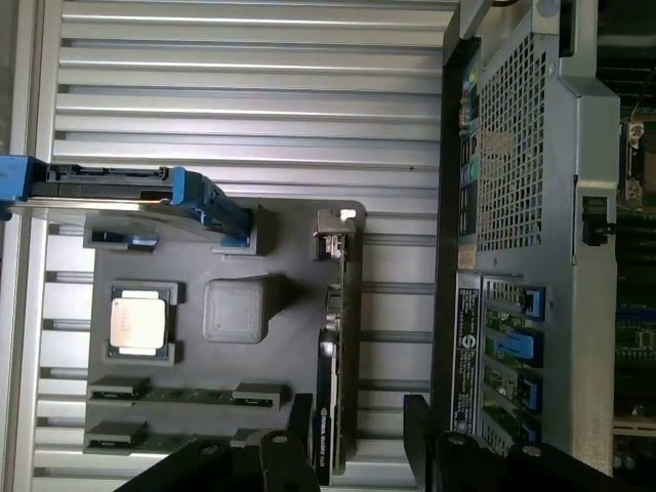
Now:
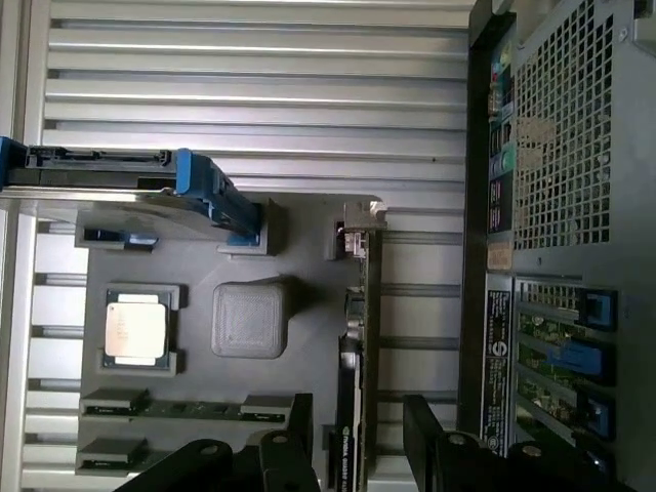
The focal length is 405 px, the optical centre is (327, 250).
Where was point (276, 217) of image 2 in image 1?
[265, 221]
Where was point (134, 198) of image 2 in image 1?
[137, 207]
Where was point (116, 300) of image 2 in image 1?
[120, 296]
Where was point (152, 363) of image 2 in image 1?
[152, 353]
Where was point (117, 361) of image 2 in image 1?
[121, 351]
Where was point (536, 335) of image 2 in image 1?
[501, 329]
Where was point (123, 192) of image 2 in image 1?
[127, 202]
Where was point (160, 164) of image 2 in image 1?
[159, 179]
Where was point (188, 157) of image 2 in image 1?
[182, 174]
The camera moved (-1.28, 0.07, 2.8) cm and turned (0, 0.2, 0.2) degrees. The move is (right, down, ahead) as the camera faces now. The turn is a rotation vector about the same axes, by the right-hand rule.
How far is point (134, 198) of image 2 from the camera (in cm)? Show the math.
In image 1: (137, 207)
Lens distortion: small
Corrected for the turn = (137, 207) rotated by (0, -0.2, -0.2) degrees = (135, 208)
Shift in y = 208 - 198 = 10 px
Pixels from centre = 208 - 250 = -42 px
Depth = (focal length * move down - pixels from centre * move ahead) / shift = (405 * 0.07 - (-42) * 2.8) / 10 = (28.35 - (-117.6)) / 10 = 145.95 / 10 = 14.6 cm
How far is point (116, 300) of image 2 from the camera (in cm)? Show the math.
In image 1: (120, 296)
Lens distortion: small
Corrected for the turn = (120, 296) rotated by (0, -0.2, -0.2) degrees = (118, 297)
Shift in y = 297 - 300 = -3 px, too small to triangulate
Depth ≈ 28.5 cm
